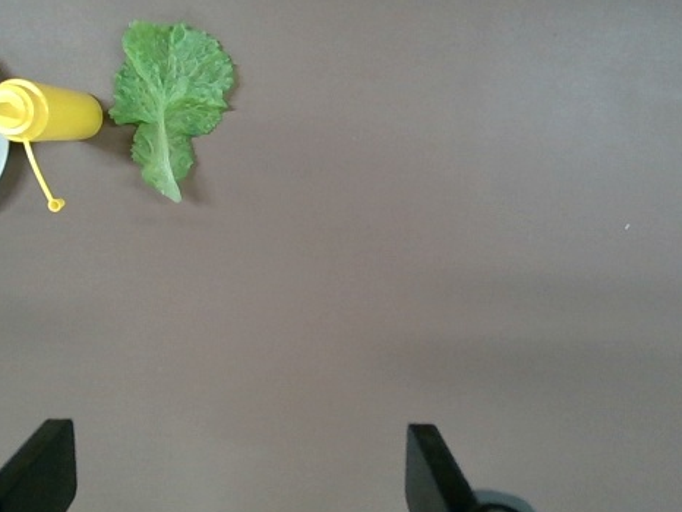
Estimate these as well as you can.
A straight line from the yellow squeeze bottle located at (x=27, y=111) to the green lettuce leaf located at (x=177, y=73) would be 165 millimeters long.
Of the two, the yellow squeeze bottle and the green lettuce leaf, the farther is the green lettuce leaf.
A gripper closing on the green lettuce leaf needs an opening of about 104 millimeters.
